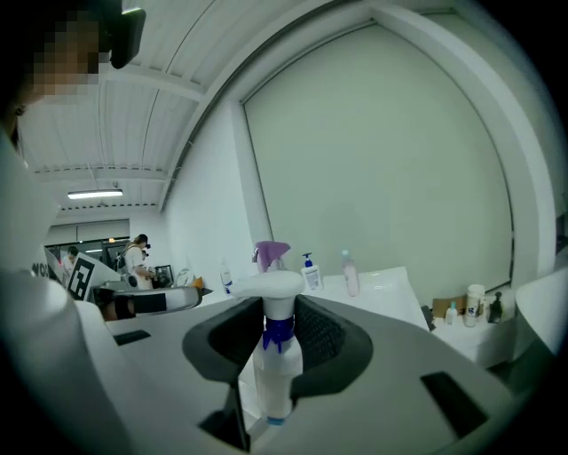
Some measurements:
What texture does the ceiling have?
Ridged, with parallel lines

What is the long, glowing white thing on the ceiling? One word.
Light

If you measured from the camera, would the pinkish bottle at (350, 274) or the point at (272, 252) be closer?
the pinkish bottle

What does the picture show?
A fisheye view of a gripper holding a white bottle in a bright room, with more bottles on a white surface behind it and people in the background.

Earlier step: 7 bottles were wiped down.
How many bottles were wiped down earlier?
7 bottles

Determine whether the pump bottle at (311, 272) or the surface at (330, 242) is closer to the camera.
the pump bottle at (311, 272)

